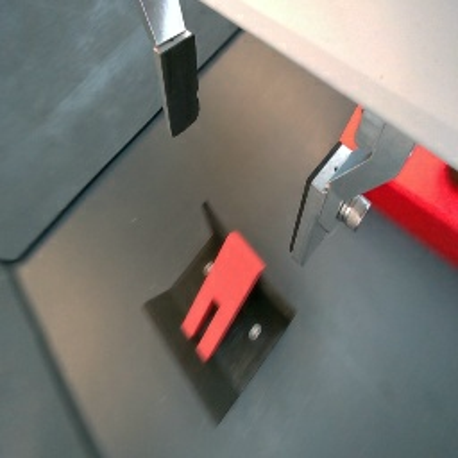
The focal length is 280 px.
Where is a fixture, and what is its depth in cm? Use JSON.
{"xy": [245, 351], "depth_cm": 30.4}
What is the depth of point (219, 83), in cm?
41.7
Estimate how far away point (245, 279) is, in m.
0.262
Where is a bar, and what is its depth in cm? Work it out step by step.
Location: (224, 292)
Edge pixels: (202, 286), (241, 308)
Apparent size = sqrt((241 - 202)^2 + (308 - 286)^2) = 45 px
True size ≈ 4.5 cm
Distance from the camera = focal length * true size / apparent size = 280 * 4.5 / 45 = 28.0 cm
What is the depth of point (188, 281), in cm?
33.3
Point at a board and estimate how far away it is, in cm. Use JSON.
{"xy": [426, 197], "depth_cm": 28.1}
